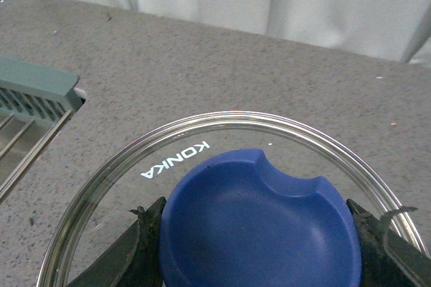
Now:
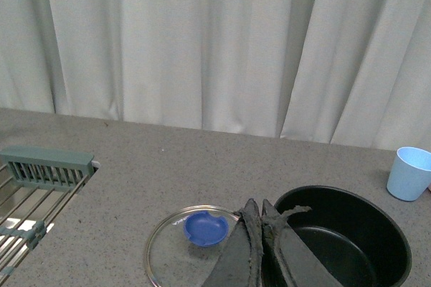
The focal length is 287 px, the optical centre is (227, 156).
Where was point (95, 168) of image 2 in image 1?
[82, 100]
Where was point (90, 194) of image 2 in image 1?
[58, 161]
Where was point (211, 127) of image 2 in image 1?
[283, 32]
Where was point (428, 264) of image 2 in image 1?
out of view
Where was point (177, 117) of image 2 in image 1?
[225, 9]
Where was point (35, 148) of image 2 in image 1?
out of view
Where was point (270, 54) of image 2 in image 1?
out of view
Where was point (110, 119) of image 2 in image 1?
[117, 7]
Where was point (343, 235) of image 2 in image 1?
out of view
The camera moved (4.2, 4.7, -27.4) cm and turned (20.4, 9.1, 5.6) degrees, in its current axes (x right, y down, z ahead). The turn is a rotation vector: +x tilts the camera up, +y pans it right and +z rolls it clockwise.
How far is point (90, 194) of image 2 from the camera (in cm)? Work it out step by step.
Same point in image 1: (58, 161)
Lens distortion: small
Corrected for the turn = (58, 161) rotated by (-20.4, -9.1, -5.6) degrees = (-24, 300)
Shift in x = -24 - 90 = -114 px
Pixels from centre = -24 - 227 = -251 px
Depth = (focal length × move right - pixels from centre × move ahead) / shift = (287 × 4.2 - (-251) × (-27.4)) / (-114) = (1205.4 - 6877.4) / (-114) = -5672 / (-114) = 49.8 cm
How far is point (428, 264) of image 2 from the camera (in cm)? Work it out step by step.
Same point in image 1: out of view, so can't triangulate
Depth by eye ≈ 42.4 cm
